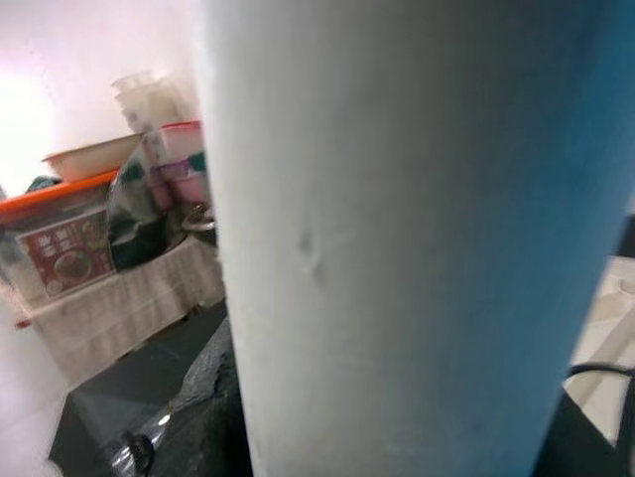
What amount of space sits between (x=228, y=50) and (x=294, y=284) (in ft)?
0.097

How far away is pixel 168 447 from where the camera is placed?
2.46 inches

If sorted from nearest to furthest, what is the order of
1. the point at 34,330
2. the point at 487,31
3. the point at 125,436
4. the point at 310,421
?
the point at 487,31 < the point at 310,421 < the point at 125,436 < the point at 34,330

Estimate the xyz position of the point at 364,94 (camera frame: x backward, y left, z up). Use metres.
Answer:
(-0.042, -0.004, 0.015)

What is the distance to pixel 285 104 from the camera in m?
0.045

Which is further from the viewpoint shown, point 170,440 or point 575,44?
point 170,440

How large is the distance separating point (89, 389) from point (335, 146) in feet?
2.565

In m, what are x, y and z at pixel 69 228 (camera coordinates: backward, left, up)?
(-1.073, 0.685, 0.030)

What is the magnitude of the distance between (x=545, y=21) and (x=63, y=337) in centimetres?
129.8

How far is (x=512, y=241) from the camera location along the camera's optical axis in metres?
0.047

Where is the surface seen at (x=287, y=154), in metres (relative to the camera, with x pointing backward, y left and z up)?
(-0.047, 0.004, 0.010)

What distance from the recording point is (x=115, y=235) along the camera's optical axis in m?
1.121

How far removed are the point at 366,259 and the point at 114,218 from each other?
122.7 cm

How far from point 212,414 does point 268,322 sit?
0.021 metres

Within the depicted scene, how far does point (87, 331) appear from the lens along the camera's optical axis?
1128mm

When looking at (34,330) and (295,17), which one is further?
(34,330)

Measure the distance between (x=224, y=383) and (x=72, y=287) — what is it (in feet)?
4.056

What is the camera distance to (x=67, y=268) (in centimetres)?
108.4

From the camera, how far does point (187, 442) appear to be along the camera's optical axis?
0.063 metres

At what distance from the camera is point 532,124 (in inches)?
1.66

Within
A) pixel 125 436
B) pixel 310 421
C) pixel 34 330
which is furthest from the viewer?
pixel 34 330

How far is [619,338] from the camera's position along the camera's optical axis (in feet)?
1.425

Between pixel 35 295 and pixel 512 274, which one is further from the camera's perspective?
pixel 35 295
